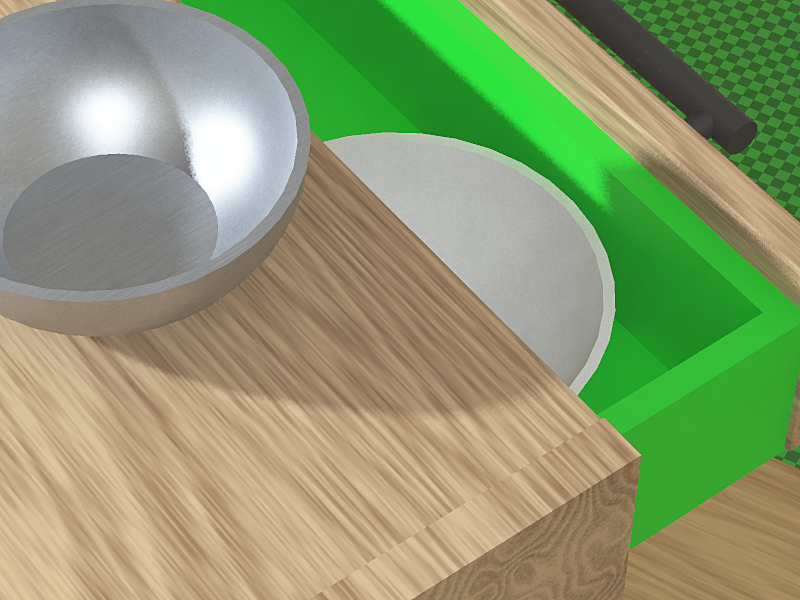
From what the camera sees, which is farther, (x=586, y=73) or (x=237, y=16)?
(x=237, y=16)

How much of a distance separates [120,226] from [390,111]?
0.514 ft

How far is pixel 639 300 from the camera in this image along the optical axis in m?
0.679

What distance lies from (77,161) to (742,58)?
160.8cm

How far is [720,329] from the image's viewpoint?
0.651m

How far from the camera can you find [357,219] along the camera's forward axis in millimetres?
614

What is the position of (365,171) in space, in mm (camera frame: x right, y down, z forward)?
(-9, -35, 694)

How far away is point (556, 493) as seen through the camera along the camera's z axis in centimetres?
56.2

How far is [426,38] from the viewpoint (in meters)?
0.709

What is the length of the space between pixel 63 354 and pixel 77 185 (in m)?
0.049

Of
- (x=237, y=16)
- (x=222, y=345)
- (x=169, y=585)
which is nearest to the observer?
(x=169, y=585)

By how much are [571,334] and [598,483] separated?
10.7cm

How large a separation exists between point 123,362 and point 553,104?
15.2 centimetres

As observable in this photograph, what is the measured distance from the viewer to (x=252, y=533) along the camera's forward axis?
0.555 meters

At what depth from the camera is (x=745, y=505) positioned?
0.972m

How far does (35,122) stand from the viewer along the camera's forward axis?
2.027 feet

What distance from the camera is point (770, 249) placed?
2.065 ft

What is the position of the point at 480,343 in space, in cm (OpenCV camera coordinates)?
(1.8, 1.0, 58.9)

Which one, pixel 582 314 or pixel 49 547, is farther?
pixel 582 314

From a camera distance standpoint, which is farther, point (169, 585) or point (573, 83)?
point (573, 83)

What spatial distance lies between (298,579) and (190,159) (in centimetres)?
12.0

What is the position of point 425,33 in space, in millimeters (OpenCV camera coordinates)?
(7, -73, 708)

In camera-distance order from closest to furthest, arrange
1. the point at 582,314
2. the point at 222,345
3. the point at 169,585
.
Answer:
the point at 169,585 → the point at 222,345 → the point at 582,314
